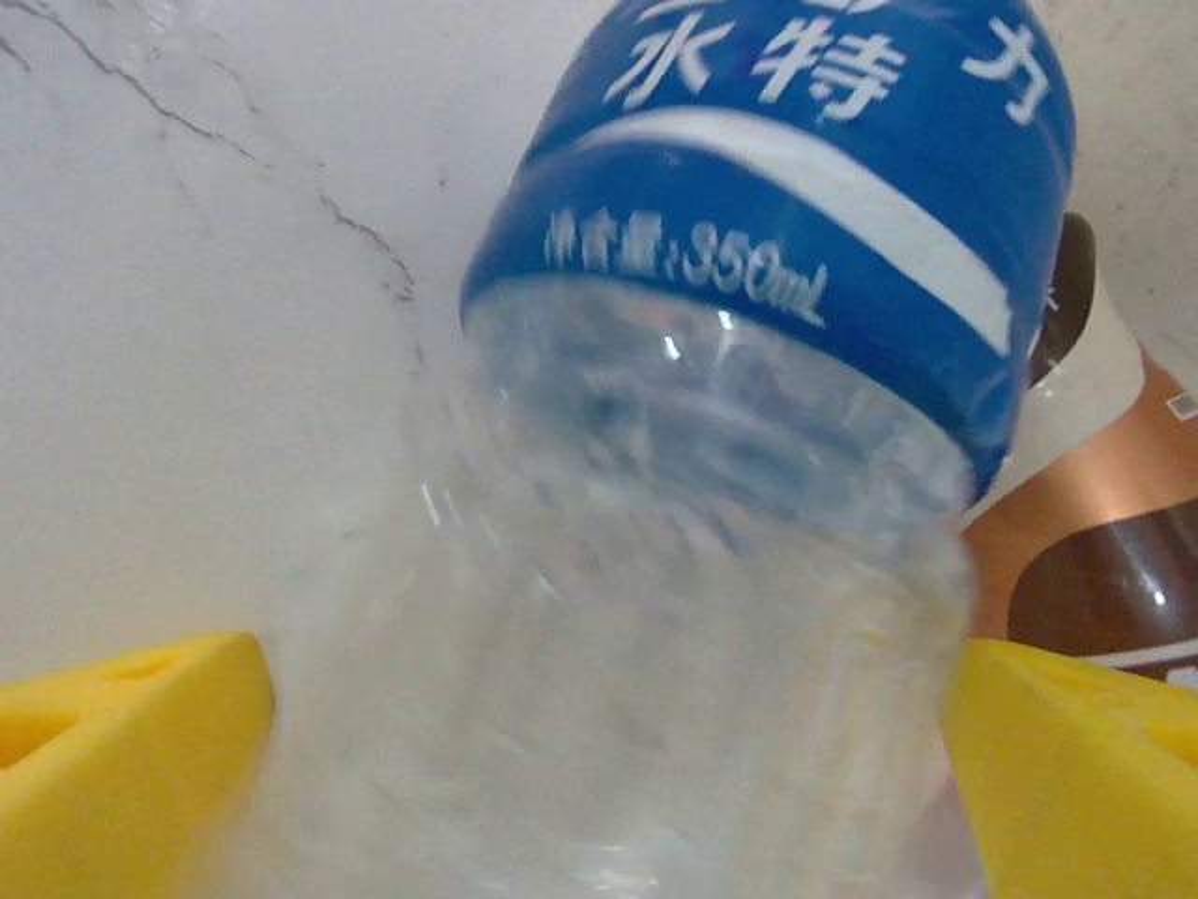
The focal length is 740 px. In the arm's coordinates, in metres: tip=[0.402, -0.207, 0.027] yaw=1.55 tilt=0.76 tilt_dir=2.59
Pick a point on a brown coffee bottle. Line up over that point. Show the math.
Brown coffee bottle: pixel (1082, 534)
Spot straight below the gripper: (564, 658)
Offset right in the image ≈ 0.056 m
Offset up in the image ≈ 0.019 m
Image right, in the arm's axes = (cos(yaw), sin(yaw)) = (cos(1.55), sin(1.55)) = (0.021, 1.000)
Image up, in the arm's axes = (-sin(yaw), cos(yaw)) = (-1.000, 0.021)
Move = offset right × image right + offset up × image up = 0.056 × (0.021, 1.000) + 0.019 × (-1.000, 0.021) = (-0.018, 0.056) m
Goal = tip + move = (0.402, -0.207) + (-0.018, 0.056) = (0.384, -0.151) m
Length of the move = √((-0.018)² + 0.056²) = 0.059 m
Lined up already (within 0.02 m)? 0.059 ≥ 0.02, so no
